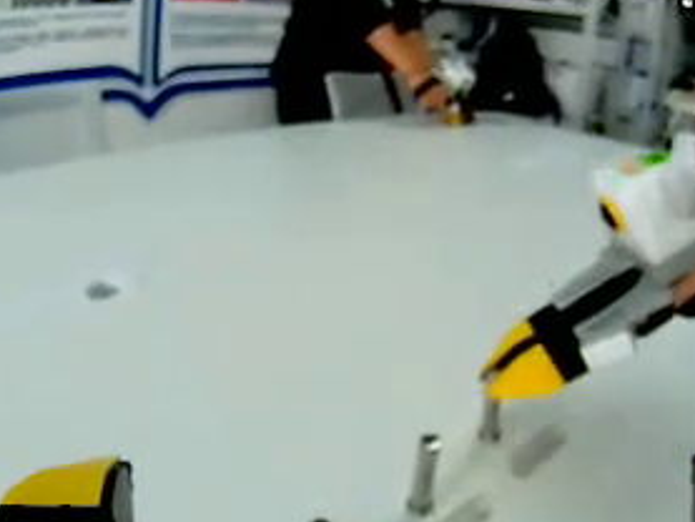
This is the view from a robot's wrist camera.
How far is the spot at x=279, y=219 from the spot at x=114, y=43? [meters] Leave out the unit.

1.743

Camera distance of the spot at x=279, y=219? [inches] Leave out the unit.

29.1

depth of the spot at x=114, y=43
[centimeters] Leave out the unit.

196.7

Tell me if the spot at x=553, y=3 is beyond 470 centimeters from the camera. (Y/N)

N.

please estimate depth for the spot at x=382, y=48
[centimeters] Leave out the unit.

149.0

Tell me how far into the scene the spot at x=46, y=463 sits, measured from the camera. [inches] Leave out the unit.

11.8

